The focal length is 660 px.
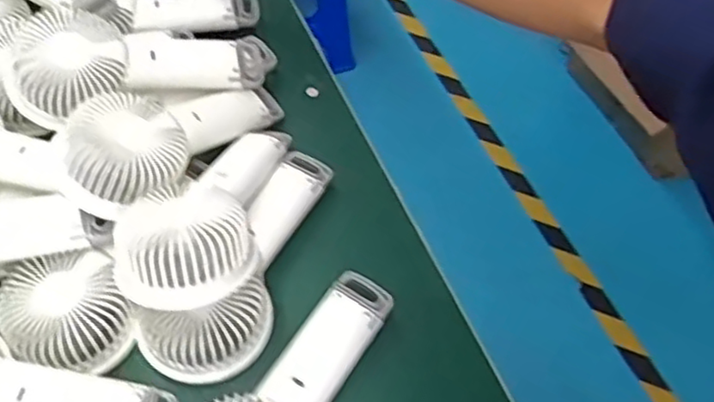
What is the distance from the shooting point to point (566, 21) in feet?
1.471

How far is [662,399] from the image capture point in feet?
3.696

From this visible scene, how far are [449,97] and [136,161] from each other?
3.643 feet

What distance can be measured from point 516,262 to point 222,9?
0.850m

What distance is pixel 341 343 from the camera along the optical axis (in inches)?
16.60

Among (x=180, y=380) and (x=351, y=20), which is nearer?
(x=180, y=380)

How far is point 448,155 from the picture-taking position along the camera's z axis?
137.4 centimetres

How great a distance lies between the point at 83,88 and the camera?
0.449 meters

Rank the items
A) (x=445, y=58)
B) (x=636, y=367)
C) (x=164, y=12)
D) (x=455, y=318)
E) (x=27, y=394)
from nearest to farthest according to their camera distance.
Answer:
(x=27, y=394), (x=455, y=318), (x=164, y=12), (x=636, y=367), (x=445, y=58)

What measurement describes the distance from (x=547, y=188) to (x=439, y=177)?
8.44 inches

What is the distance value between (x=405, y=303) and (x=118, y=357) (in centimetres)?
19.7

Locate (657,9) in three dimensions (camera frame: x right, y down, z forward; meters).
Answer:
(0.185, -0.119, 0.408)

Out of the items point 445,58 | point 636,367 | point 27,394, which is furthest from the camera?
point 445,58

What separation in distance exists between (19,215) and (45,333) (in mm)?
79

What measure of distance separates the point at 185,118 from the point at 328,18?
979mm

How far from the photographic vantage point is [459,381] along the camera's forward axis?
1.480ft

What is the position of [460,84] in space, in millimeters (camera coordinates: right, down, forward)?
(233, -264, 1488)

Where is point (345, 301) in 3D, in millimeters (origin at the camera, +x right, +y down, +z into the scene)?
(-7, 66, 436)

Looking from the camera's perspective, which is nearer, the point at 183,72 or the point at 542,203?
the point at 183,72

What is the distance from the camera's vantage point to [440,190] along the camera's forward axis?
1.317 m

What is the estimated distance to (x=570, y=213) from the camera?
4.202ft

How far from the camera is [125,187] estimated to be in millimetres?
428

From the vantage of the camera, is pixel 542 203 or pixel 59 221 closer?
pixel 59 221
